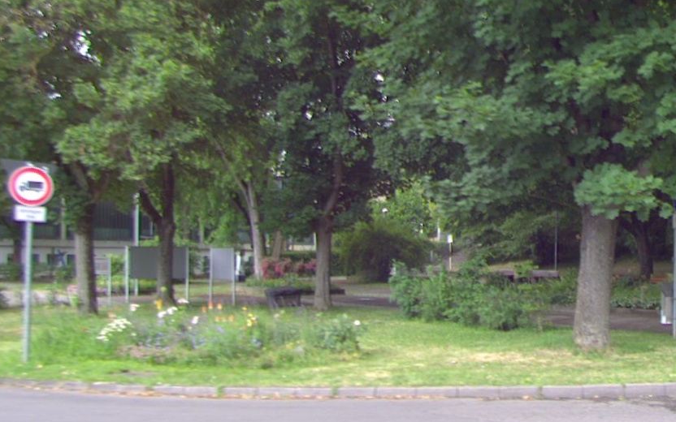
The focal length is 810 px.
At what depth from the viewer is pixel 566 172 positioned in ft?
40.5

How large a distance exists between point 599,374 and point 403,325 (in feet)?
30.6

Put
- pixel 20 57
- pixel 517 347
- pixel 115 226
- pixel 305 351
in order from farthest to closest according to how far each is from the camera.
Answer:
1. pixel 115 226
2. pixel 20 57
3. pixel 517 347
4. pixel 305 351

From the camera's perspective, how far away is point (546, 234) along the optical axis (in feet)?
166

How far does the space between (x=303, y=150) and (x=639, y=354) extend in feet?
43.9

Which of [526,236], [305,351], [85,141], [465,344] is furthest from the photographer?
[526,236]

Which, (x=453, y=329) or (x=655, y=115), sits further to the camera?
(x=453, y=329)

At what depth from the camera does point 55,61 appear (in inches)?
876

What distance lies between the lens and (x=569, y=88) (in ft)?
38.5

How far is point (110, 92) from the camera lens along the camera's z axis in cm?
1935

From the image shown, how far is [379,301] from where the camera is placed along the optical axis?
2857 centimetres

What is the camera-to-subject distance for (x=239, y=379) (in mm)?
10921

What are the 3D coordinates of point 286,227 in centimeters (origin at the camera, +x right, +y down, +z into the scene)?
(-140, 47, 2391)

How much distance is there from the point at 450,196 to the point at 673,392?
4412 mm

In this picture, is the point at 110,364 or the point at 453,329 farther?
the point at 453,329

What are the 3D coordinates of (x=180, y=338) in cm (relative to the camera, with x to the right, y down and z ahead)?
(-248, 200, 1354)

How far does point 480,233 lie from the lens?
60095 millimetres

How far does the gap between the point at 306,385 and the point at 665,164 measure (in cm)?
601

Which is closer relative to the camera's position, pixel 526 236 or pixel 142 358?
pixel 142 358

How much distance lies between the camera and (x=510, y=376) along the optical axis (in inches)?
392

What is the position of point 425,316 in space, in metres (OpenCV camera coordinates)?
(2.20, 2.51, 19.92)

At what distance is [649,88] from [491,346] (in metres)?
5.32

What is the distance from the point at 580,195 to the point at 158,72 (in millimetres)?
11142
